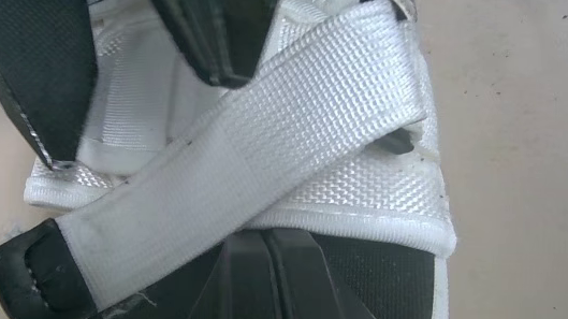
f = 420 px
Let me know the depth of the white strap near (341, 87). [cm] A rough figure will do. It's 8 centimeters away.
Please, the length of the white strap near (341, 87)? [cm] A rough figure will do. close to 8 centimeters
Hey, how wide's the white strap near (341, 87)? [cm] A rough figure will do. About 2 centimeters.
